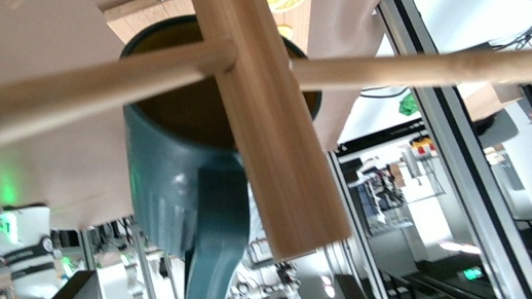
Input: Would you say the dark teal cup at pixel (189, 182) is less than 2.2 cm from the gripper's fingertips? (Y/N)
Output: N.
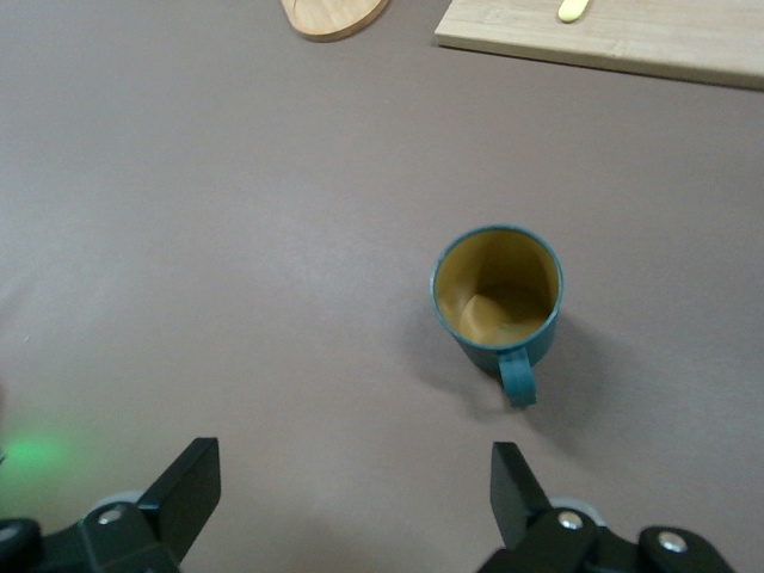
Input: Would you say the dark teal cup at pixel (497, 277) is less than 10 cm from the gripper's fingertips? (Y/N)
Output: N.
